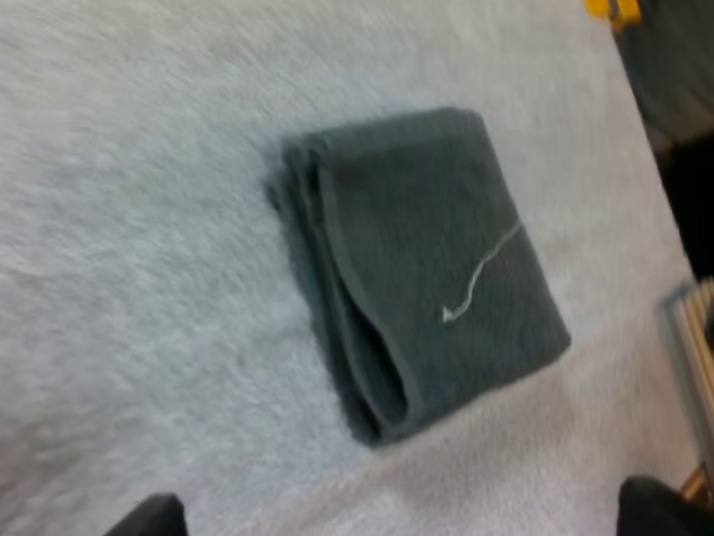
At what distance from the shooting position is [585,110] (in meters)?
0.52

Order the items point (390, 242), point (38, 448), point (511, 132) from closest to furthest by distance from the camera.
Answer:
point (38, 448) → point (390, 242) → point (511, 132)

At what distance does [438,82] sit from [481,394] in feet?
0.61

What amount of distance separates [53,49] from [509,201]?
0.25 m

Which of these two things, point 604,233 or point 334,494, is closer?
point 334,494

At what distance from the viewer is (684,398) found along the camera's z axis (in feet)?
1.69

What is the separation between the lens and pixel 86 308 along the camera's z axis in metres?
0.25

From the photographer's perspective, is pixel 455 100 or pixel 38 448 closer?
pixel 38 448

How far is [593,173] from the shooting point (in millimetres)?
511

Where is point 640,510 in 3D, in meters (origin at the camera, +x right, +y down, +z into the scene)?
(0.035, 0.030, 0.084)

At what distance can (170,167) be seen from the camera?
288 millimetres

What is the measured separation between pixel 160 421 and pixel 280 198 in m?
0.11

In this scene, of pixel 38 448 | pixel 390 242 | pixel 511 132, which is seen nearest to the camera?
pixel 38 448

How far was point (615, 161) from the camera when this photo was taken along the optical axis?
1.756 feet

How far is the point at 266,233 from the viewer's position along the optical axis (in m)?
0.31

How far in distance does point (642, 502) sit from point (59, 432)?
8.17 inches

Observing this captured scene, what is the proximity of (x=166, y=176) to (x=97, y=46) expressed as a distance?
5.7cm

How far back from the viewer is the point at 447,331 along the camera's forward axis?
338mm

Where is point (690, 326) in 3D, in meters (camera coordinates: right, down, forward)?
(0.251, 0.044, 0.513)

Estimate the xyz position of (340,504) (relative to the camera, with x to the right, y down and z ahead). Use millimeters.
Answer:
(-7, 105, 305)

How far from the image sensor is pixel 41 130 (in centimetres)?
25.8

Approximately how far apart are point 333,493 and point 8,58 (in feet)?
0.71

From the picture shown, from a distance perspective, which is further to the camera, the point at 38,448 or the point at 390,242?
the point at 390,242
